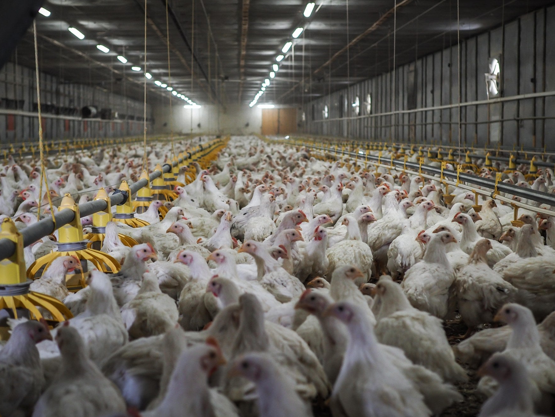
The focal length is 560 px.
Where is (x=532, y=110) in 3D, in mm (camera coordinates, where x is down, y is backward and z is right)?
(-2762, -15819, 7189)

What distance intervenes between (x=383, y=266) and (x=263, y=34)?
48.3 ft

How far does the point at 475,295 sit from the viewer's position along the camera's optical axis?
3818 mm

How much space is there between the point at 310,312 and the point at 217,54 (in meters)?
22.2

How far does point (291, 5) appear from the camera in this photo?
580 inches

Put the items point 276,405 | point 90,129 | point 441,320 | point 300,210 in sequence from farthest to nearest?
point 90,129, point 300,210, point 441,320, point 276,405

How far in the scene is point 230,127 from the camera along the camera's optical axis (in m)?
56.5

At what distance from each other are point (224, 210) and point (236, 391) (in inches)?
176

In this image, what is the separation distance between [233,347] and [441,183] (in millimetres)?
6505

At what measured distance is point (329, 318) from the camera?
99.2 inches

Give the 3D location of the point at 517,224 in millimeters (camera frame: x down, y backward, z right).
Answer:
(150, -5437, 2325)

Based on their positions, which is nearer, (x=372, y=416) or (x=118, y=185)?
(x=372, y=416)

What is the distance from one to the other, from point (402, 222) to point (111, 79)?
28.6 meters

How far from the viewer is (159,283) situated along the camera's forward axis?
3906 mm

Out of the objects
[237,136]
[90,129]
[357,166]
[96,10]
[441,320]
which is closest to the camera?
[441,320]

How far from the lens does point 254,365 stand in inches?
71.6

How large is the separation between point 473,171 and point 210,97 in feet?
102

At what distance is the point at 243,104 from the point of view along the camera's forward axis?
5765cm

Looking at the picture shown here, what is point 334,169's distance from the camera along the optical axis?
12.0m

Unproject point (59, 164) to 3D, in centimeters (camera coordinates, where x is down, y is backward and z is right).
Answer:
(-107, -1355, -532)

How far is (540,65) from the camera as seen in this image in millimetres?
15343

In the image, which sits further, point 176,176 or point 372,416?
point 176,176

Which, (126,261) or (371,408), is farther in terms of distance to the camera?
(126,261)
